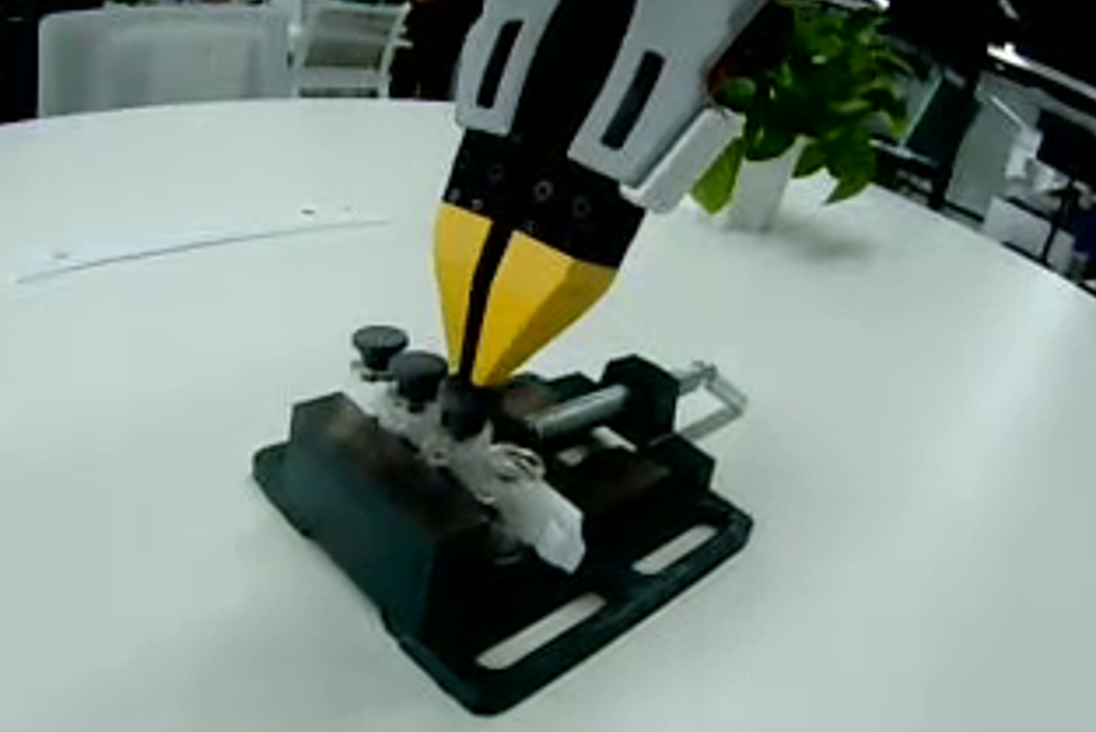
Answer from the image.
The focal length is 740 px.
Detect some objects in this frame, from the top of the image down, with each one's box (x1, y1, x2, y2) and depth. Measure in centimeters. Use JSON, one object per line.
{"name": "green potted plant", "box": [693, 0, 914, 228], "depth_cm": 65.7}
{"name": "gray mesh chair", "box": [294, 0, 403, 98], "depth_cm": 274.4}
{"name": "gray mesh chair", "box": [39, 4, 291, 119], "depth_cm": 91.4}
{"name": "small black knob", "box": [354, 326, 406, 378], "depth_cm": 23.1}
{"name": "small black knob", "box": [389, 350, 448, 410], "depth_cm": 21.9}
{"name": "small black knob", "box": [441, 375, 490, 441], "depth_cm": 21.0}

